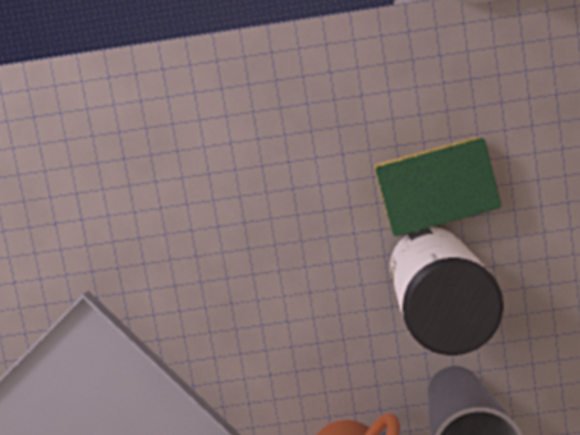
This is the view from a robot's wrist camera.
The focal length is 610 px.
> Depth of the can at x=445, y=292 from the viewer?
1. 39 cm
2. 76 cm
1. 39 cm
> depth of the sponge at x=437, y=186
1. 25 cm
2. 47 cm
2. 47 cm
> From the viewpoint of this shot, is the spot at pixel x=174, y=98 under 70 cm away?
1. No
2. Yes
2. Yes
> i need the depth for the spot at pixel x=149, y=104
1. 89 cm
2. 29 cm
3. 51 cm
3. 51 cm
